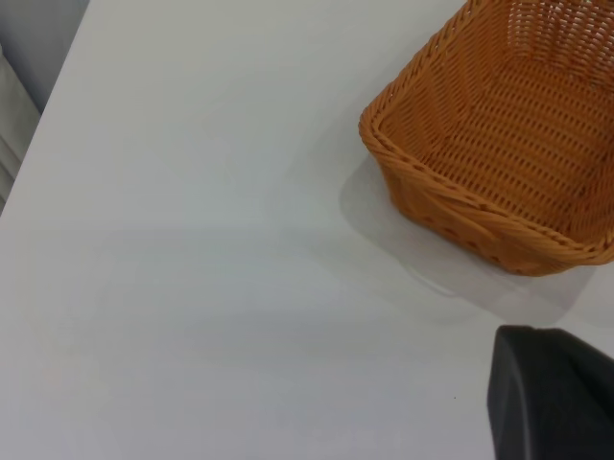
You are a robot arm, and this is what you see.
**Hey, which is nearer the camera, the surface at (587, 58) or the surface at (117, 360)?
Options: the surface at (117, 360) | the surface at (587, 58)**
the surface at (117, 360)

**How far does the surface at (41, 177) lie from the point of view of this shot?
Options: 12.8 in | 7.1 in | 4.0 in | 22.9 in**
22.9 in

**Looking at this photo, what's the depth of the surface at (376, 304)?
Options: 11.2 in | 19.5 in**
19.5 in

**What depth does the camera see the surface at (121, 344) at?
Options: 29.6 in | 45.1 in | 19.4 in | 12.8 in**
19.4 in

